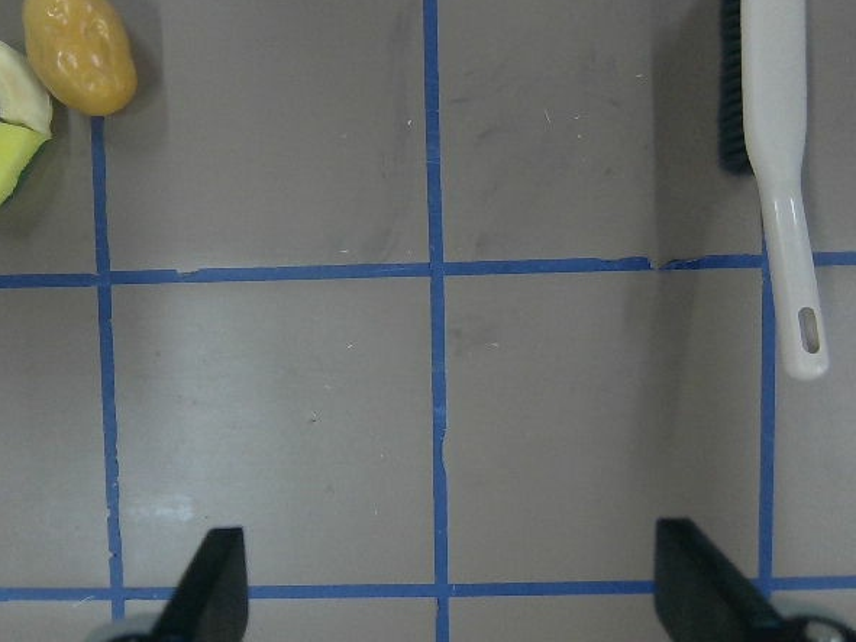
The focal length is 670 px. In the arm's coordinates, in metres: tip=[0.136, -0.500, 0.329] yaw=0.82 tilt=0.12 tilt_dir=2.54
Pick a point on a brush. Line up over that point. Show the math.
Brush: pixel (778, 136)
Where the gripper would land: (424, 381)
Error right in the picture ≈ 0.225 m
Error up in the picture ≈ 0.157 m
Picture right, in the arm's axes = (cos(yaw), sin(yaw)) = (cos(0.82), sin(0.82)) = (0.682, 0.731)
Picture up, in the arm's axes = (-sin(yaw), cos(yaw)) = (-0.731, 0.682)
Move = error right × picture right + error up × picture up = 0.225 × (0.682, 0.731) + 0.157 × (-0.731, 0.682) = (0.039, 0.272) m
New position = tip + move = (0.136, -0.500) + (0.039, 0.272) = (0.175, -0.228) m
Distance to move = √(0.039² + 0.272²) = 0.275 m
Lined up already (within 0.02 m)? 0.275 ≥ 0.02, so no
